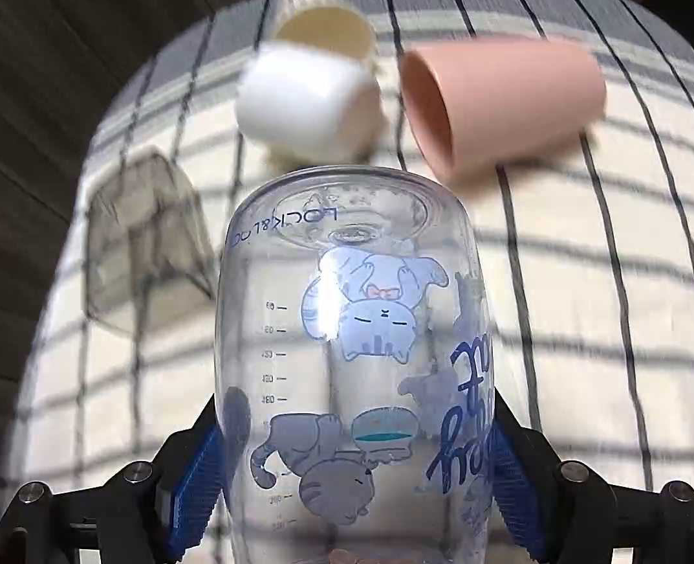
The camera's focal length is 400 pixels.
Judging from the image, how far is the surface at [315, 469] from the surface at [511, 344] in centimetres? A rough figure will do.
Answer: About 14 centimeters
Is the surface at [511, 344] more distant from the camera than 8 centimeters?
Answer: Yes
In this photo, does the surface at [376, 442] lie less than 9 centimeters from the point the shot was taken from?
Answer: Yes
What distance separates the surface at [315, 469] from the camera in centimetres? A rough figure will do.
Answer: About 7 centimeters
